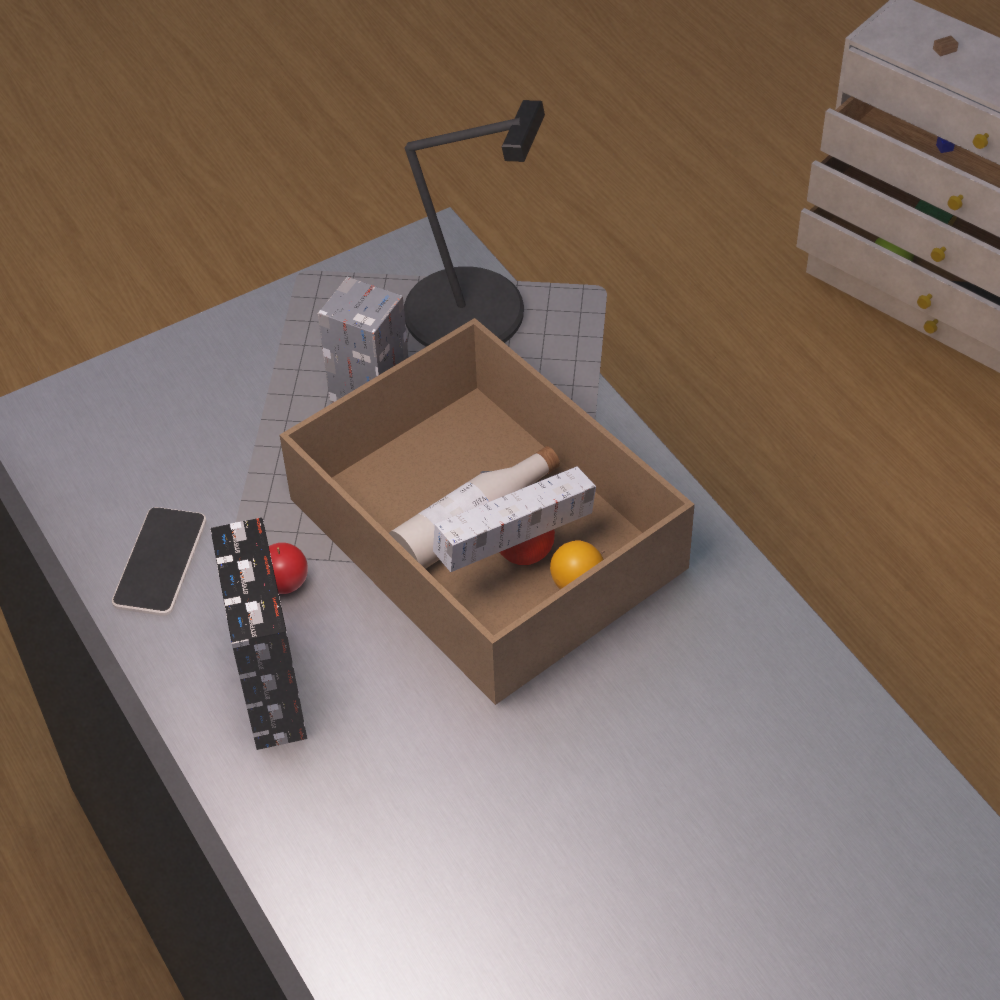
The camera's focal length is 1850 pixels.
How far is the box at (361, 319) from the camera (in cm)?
225.7
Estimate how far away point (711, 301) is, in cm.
381.4
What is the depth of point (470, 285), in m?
2.511
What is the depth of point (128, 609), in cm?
219.7
